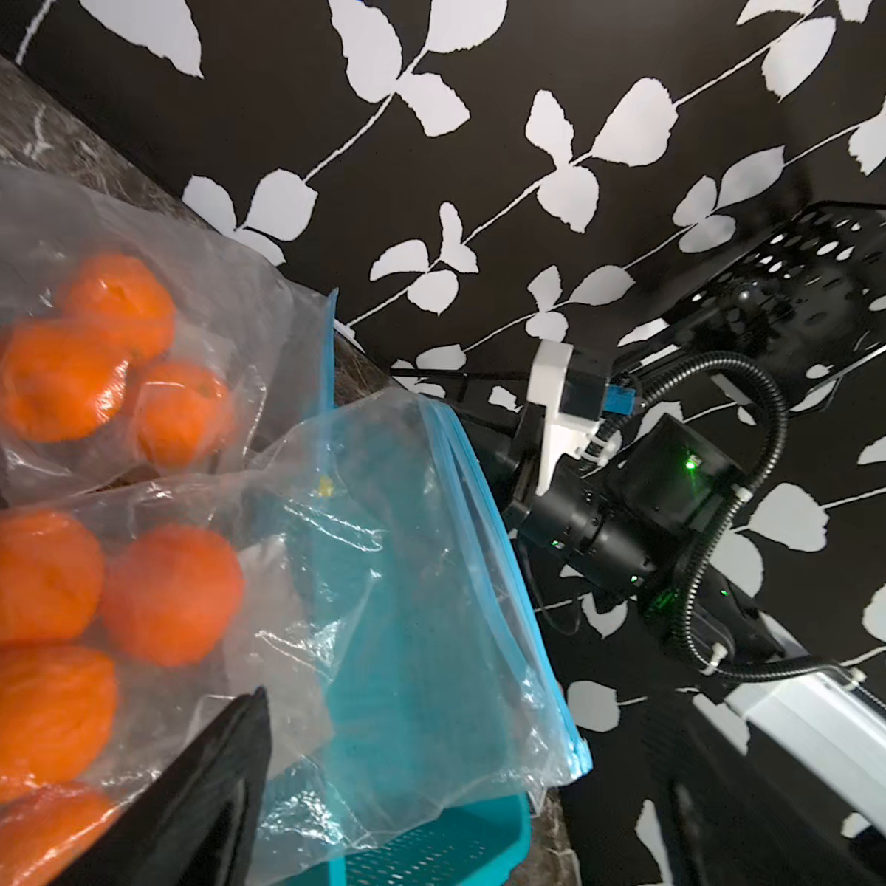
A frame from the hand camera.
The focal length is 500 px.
please estimate depth for the orange @ (x=16, y=730)
Roughly is fine. Don't use digits. Twenty centimetres
Is the orange @ (x=16, y=730) on the left or right of the gripper as seen in the photo? Left
